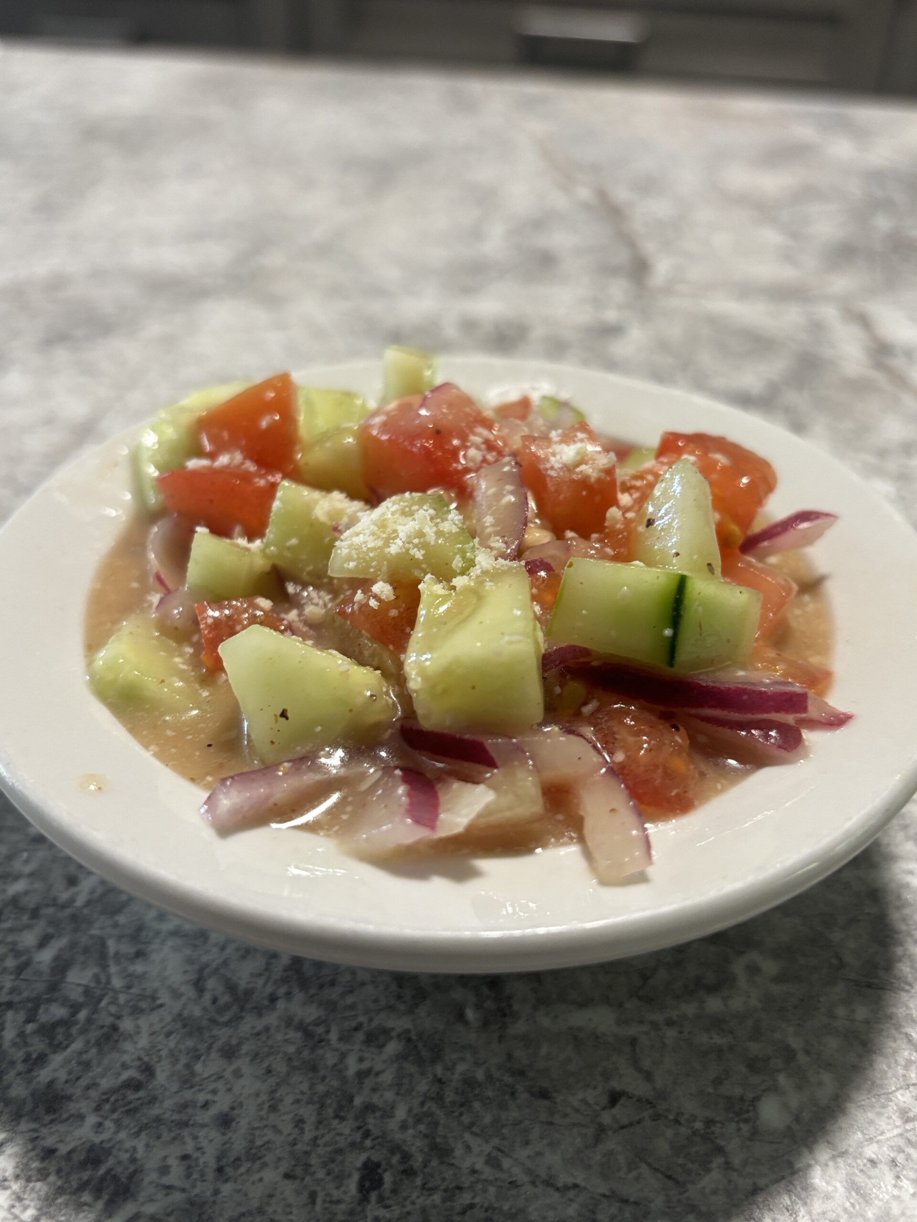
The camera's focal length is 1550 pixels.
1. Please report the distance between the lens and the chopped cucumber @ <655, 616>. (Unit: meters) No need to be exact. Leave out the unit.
0.23
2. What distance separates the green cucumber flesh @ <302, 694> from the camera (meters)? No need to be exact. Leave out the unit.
0.23
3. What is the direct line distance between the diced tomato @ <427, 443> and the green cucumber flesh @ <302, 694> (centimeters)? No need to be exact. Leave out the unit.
5
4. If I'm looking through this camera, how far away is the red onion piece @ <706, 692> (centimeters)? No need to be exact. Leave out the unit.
23
